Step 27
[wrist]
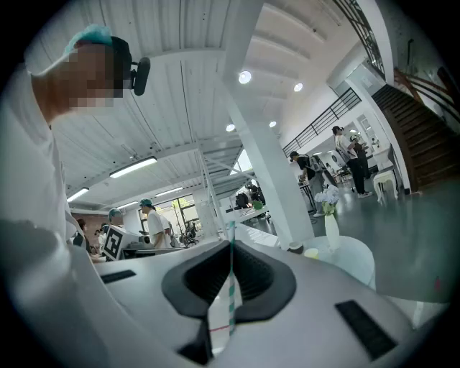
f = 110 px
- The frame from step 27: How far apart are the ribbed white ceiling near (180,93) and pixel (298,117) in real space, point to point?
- 601.9 centimeters.
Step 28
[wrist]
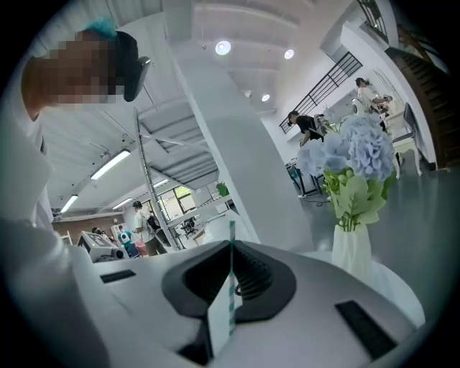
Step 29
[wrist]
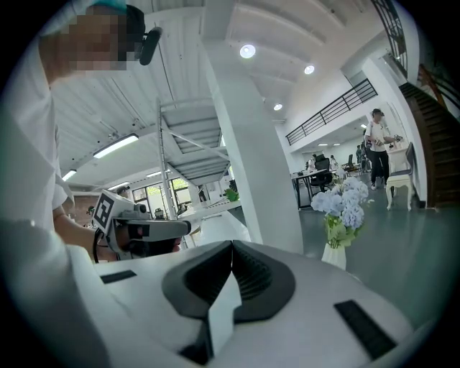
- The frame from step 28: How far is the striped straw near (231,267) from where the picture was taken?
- 9.5 centimeters.
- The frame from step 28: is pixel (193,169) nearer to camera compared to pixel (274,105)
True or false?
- True.
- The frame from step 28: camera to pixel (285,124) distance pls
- 506.5 centimeters.
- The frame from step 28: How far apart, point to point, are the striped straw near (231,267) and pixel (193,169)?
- 113.8 centimeters.
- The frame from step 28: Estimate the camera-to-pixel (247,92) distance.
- 371.1 centimeters.
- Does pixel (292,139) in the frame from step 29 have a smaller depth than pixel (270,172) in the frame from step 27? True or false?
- False.
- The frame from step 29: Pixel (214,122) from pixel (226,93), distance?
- 57.5 centimeters.
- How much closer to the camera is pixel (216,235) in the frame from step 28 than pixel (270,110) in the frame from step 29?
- 337.7 centimeters.
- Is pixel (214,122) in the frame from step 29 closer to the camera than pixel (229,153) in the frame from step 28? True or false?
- False.
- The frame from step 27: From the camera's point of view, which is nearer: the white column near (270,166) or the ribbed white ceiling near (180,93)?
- The white column.
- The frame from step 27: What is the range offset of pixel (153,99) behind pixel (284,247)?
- 24.1 centimeters.
